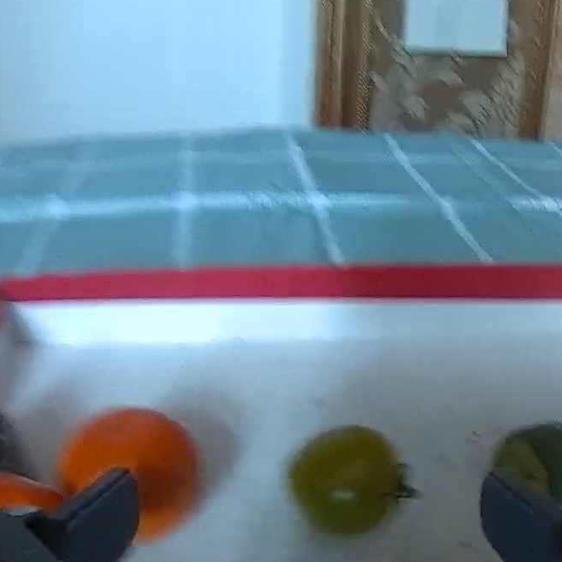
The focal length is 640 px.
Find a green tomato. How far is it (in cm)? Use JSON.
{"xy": [345, 477], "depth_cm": 18.1}
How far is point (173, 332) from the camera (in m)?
0.272
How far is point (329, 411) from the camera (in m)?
0.242
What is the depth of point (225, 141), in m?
0.529
